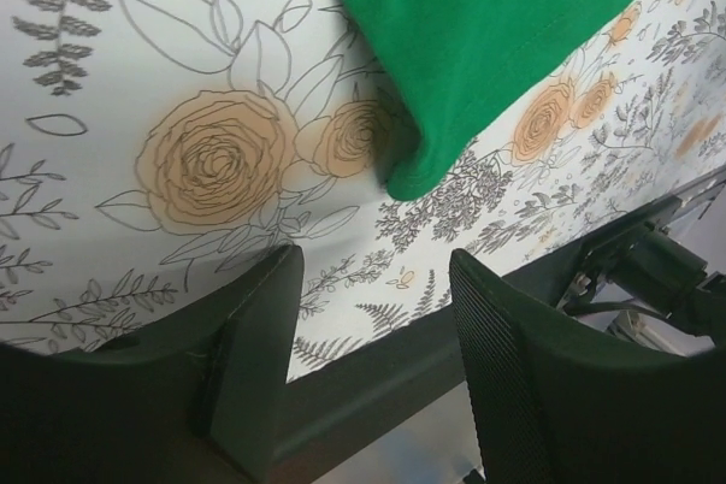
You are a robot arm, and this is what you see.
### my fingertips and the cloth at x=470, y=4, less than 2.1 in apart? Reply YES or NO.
NO.

